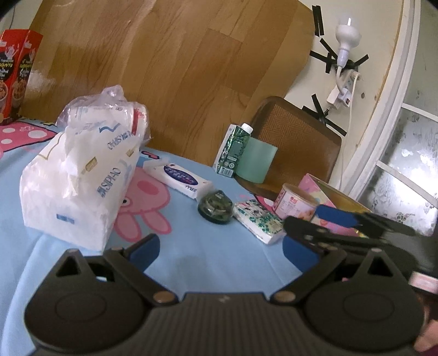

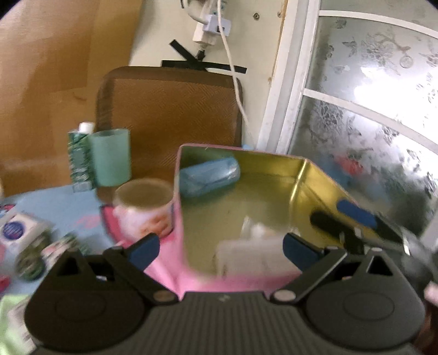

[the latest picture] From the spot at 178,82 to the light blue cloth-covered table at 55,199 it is 34.7 cm.
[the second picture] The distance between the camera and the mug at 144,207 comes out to 23.8 cm.
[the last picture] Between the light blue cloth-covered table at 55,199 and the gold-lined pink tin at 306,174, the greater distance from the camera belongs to the gold-lined pink tin.
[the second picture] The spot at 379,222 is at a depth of 18.3 cm.
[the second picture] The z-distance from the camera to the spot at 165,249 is 24.4 cm.
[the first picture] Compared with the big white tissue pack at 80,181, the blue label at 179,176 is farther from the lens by 19.2 cm.
